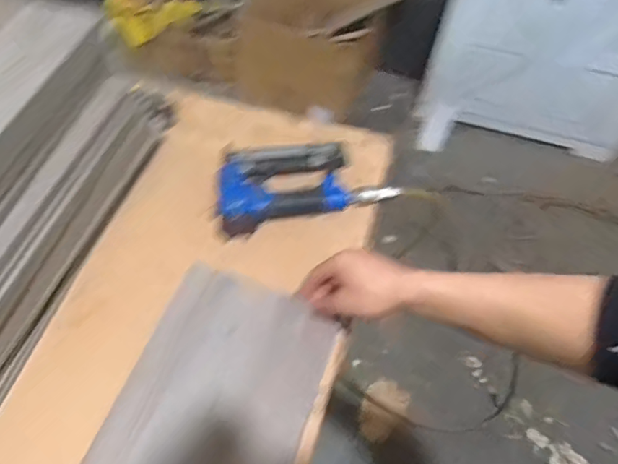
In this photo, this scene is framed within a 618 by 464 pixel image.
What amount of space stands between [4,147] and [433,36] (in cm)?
197.0

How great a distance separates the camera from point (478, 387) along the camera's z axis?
4.933 feet

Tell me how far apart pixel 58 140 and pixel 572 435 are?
56.27 inches

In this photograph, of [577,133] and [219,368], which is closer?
[219,368]

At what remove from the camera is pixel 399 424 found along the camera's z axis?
4.656ft

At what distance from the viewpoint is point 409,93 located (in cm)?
202.3

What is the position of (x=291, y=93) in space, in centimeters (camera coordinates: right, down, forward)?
(-7.2, -55.0, 201.5)

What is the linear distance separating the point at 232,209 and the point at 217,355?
8.02 inches

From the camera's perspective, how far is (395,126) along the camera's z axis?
6.988ft

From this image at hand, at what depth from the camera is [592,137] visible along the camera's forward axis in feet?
7.25

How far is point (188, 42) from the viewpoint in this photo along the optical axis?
6.548 feet

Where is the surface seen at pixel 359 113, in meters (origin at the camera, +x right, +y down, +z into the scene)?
(0.201, -0.480, 2.059)

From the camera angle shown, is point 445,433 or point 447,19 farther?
point 447,19

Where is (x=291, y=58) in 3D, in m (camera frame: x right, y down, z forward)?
(-0.067, -0.644, 1.876)

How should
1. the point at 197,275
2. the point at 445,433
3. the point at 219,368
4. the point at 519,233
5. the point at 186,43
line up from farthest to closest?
the point at 186,43
the point at 519,233
the point at 445,433
the point at 197,275
the point at 219,368

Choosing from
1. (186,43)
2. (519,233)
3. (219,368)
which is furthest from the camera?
(186,43)

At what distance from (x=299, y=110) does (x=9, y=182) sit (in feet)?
5.44

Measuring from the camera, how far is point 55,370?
611 millimetres

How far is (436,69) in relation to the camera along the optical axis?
2.24 meters

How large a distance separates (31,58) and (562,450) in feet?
4.89

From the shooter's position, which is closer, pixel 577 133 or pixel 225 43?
pixel 225 43

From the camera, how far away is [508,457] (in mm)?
1396

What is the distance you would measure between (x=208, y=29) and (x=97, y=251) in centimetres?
141.5
